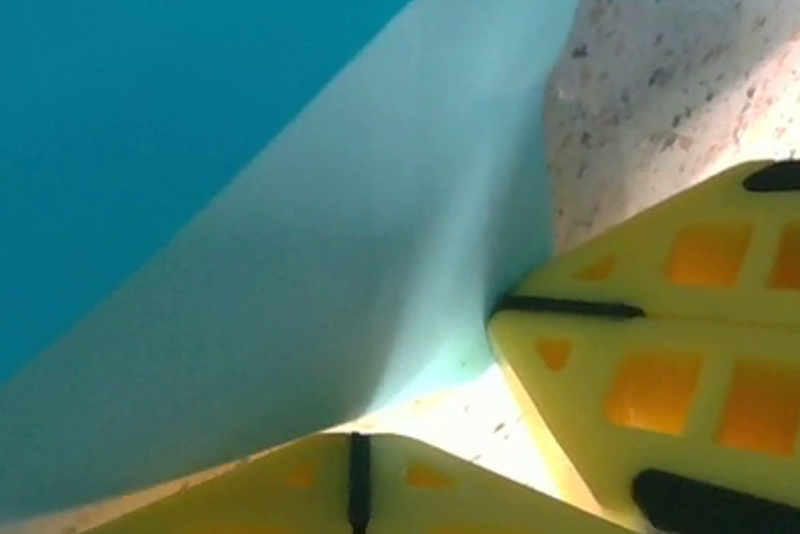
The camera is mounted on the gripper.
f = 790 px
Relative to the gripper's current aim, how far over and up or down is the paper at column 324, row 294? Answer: 0 centimeters to the left and 2 centimeters up in the gripper's own frame.
